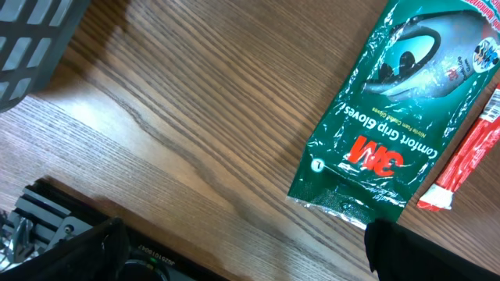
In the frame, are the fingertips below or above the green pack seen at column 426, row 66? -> below
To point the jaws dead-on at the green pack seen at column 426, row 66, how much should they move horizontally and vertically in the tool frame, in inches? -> right 6.5 inches, up 1.2 inches
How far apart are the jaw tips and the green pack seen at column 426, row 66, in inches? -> about 9.5 inches
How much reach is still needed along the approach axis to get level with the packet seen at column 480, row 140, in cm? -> about 17.2 centimetres
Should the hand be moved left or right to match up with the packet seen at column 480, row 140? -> right
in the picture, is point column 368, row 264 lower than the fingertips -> yes
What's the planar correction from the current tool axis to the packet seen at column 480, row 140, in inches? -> right 9.7 inches, down 1.8 inches
